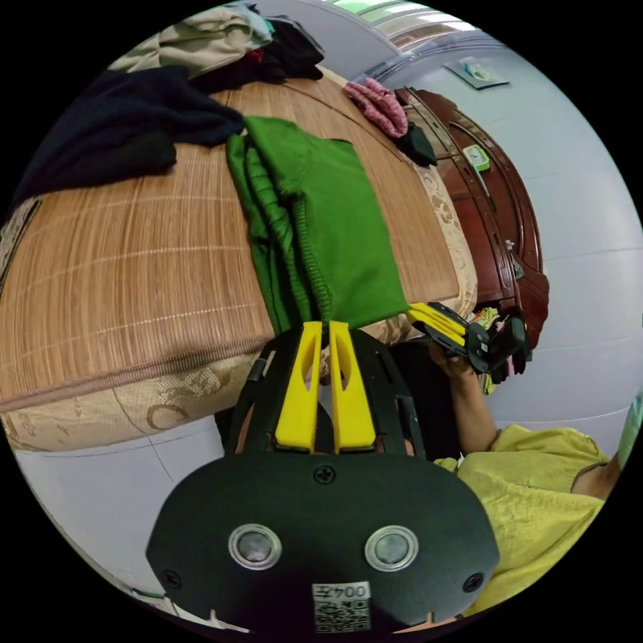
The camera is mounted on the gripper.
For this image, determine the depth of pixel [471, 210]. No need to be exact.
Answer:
Somewhere near 103 centimeters.
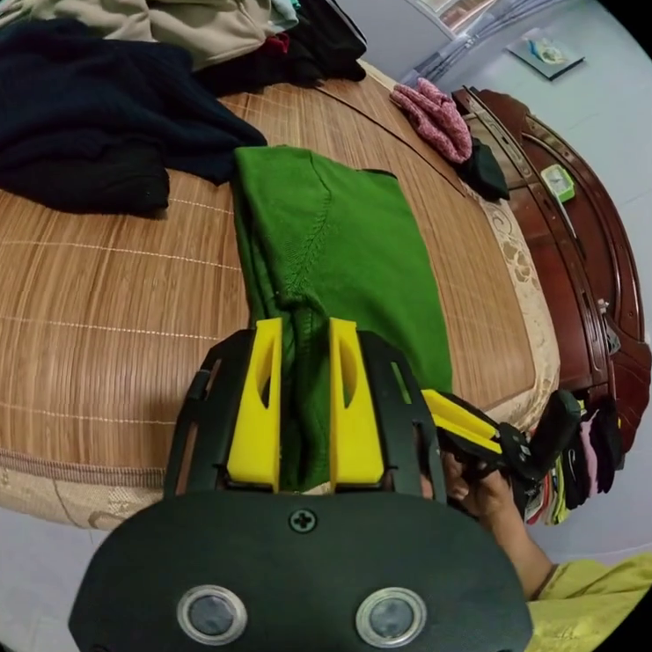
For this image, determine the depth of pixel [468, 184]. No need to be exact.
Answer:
Somewhere near 114 centimeters.
